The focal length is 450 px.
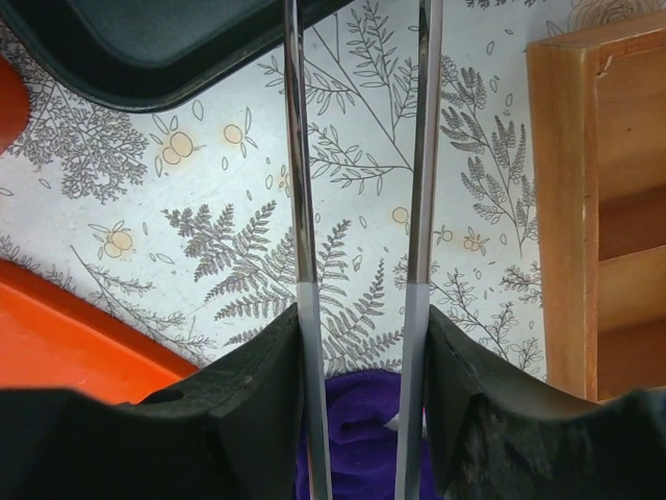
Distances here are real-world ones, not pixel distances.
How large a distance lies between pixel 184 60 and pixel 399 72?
0.295 feet

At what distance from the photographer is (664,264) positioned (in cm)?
23.5

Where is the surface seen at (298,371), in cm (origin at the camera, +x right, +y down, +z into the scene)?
(-0.9, 3.1, 11.7)

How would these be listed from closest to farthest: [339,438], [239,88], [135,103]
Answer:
[135,103]
[239,88]
[339,438]

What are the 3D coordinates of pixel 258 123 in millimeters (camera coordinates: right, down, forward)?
(-33, -57, 206)

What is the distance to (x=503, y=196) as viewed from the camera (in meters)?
0.221

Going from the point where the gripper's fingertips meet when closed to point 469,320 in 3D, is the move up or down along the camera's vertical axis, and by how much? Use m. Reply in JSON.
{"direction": "down", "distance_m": 0.020}

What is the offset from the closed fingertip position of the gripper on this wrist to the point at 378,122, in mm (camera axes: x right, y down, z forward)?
(11, -78, 57)

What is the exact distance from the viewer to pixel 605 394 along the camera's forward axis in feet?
0.727

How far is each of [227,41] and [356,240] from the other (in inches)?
4.19

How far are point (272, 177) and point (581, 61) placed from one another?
13.6 centimetres

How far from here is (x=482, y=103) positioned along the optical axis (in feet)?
0.661

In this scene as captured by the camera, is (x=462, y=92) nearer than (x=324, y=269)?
Yes

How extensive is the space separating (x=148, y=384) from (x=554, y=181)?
0.238 meters

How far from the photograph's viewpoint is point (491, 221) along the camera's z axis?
227mm

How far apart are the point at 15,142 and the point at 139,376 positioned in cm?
13.2

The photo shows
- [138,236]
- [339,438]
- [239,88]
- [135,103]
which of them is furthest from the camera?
[339,438]

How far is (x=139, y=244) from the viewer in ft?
0.760

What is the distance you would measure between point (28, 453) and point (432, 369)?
9.0 centimetres

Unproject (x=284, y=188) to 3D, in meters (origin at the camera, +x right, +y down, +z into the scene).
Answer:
(-0.023, -0.030, 0.219)

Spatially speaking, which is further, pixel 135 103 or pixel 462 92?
pixel 462 92

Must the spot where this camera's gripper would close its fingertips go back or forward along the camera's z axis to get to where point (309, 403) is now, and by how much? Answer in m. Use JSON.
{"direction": "back", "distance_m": 0.029}

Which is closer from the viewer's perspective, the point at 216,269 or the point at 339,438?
the point at 216,269

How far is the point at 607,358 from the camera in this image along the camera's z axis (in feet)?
0.788

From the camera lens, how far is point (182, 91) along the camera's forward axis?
0.576 ft

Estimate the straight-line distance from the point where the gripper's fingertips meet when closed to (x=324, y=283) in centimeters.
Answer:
9.4

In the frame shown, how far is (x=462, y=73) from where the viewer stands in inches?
7.71
